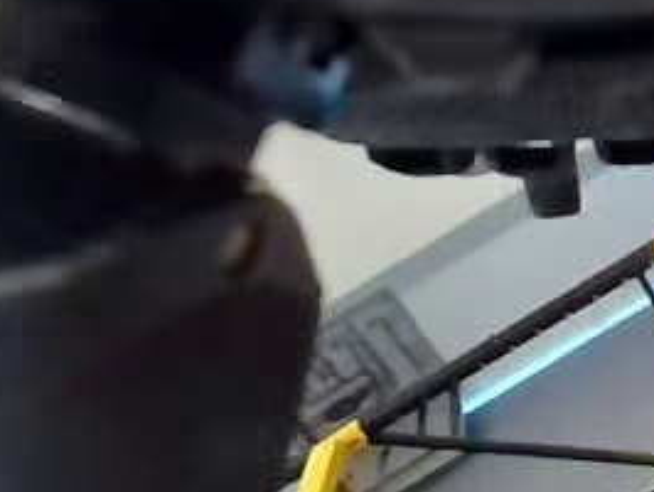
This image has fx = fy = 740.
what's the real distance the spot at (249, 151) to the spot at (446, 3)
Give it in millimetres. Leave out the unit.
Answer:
23
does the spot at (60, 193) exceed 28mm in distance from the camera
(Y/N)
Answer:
Y
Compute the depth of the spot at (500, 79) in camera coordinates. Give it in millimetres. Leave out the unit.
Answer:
61
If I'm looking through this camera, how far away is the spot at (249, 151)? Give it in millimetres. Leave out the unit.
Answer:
68
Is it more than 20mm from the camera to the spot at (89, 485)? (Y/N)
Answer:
Y
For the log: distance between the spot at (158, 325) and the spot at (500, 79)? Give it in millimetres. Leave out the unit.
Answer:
33
